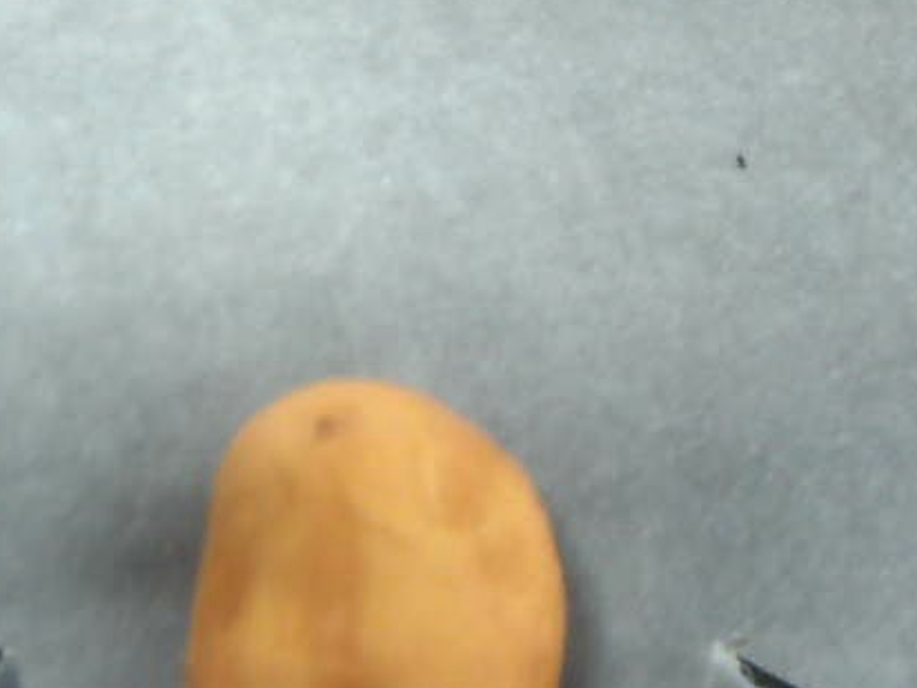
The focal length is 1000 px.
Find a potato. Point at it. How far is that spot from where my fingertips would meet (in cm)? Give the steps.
Where the fingertips would meet: at (379, 676), depth ≈ 13.4 cm
Potato: at (379, 631), depth ≈ 13.7 cm
Ahead = object depth - fingertip depth = 13.7 - 13.4 = 0.3 cm
Right of the fingertips ≈ 0.0 cm
Down from the fingertips ≈ -0.5 cm
Distance = sqrt(ahead^2 + right^2 + down^2) = sqrt(0.3^2 + 0.0^2 + (-0.5)^2) = 0.6 cm
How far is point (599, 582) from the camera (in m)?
0.20
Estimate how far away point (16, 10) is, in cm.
24.8
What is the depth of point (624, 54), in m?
0.25
